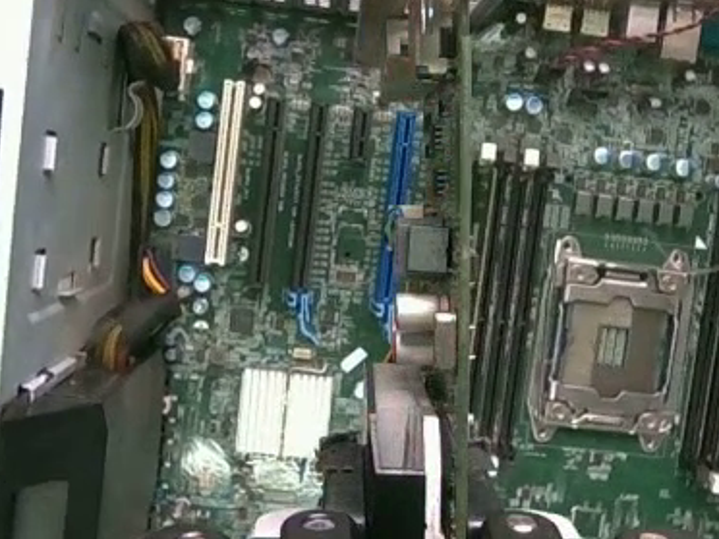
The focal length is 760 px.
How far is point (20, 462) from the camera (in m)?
0.23
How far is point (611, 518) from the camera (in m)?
0.38
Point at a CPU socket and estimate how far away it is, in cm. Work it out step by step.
Pixel: (613, 317)
Endpoints: (600, 429), (621, 263)
Apparent span = √((621 − 600)² + (429 − 263)²) = 167 px
Actual span ≈ 8.3 cm
Distance from the camera = focal length × actual span ÷ apparent span = 760 × 8.3 ÷ 167 = 37.8 cm
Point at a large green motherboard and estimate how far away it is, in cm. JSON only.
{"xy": [617, 149], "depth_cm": 37.2}
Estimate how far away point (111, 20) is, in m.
0.29
